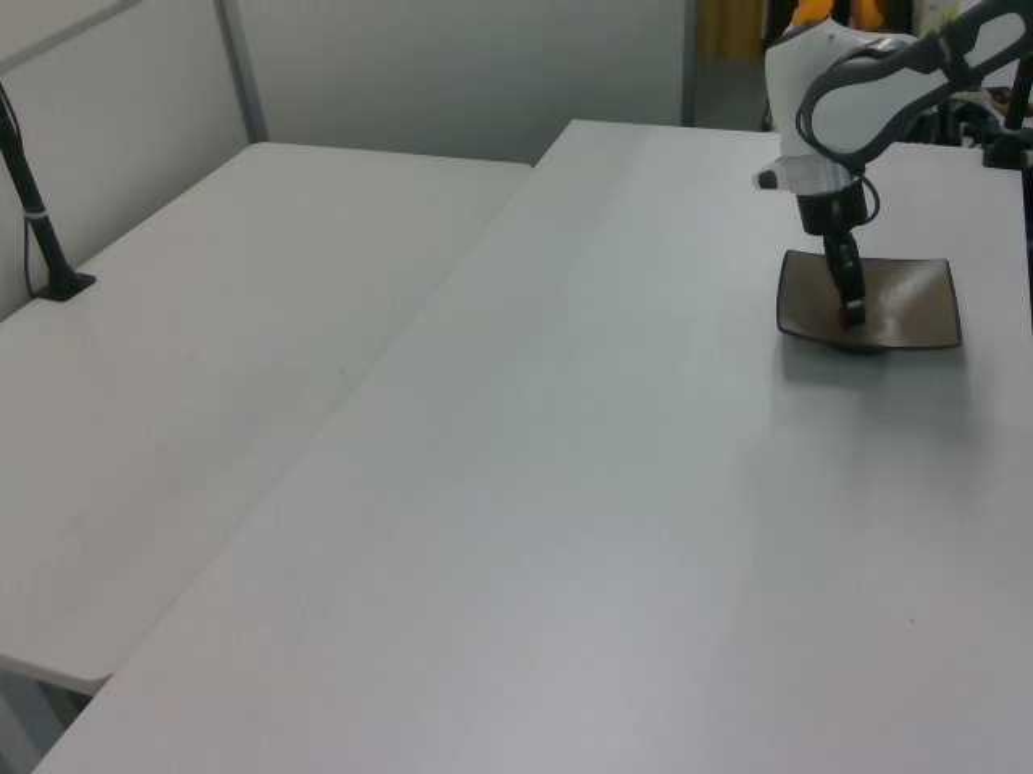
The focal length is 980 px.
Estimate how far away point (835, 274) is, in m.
1.192
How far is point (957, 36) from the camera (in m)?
0.905
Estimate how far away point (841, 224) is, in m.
1.150
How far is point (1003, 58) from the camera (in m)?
0.896
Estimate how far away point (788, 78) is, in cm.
108.5
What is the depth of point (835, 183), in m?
1.123
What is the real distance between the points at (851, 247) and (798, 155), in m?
0.127
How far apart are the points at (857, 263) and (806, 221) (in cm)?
8.2
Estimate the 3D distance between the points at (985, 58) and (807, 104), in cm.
17.4
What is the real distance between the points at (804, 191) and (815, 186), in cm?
1.6
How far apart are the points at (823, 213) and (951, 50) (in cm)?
26.6
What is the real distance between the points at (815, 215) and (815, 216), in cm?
0.2
